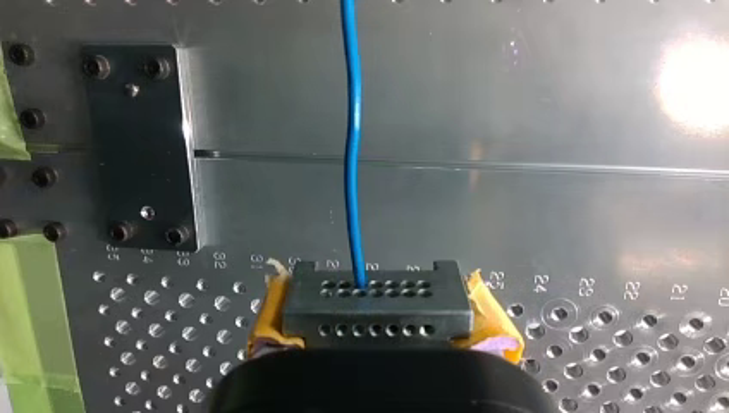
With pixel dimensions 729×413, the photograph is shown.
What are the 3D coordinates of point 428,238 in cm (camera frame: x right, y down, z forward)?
(3.0, 0.8, 24.6)

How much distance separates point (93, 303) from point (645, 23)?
301mm

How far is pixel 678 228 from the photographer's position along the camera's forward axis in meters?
0.226

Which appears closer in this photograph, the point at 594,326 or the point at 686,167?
the point at 686,167

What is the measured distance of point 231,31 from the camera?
0.230 m

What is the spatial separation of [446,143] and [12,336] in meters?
0.276

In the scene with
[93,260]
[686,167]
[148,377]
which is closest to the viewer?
[686,167]

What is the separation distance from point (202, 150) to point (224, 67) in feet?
0.135

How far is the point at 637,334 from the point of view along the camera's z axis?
243mm

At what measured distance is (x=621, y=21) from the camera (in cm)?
20.4

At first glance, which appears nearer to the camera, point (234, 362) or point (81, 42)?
point (81, 42)

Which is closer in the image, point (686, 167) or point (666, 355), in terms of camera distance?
point (686, 167)

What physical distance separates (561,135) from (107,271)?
0.239 meters

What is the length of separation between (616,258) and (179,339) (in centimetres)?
22.7

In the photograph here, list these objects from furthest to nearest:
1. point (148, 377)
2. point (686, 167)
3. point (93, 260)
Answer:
point (148, 377) → point (93, 260) → point (686, 167)

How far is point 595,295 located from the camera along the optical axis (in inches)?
9.49

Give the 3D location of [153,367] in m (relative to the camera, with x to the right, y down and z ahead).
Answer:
(-0.121, 0.083, 0.296)

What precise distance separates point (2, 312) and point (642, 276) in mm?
344

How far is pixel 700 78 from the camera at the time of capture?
0.206 metres

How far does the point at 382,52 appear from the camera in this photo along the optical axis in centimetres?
22.3

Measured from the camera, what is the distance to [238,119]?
0.796ft

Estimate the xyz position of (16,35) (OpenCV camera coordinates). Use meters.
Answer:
(-0.168, -0.089, 0.247)

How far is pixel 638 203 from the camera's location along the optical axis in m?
0.225
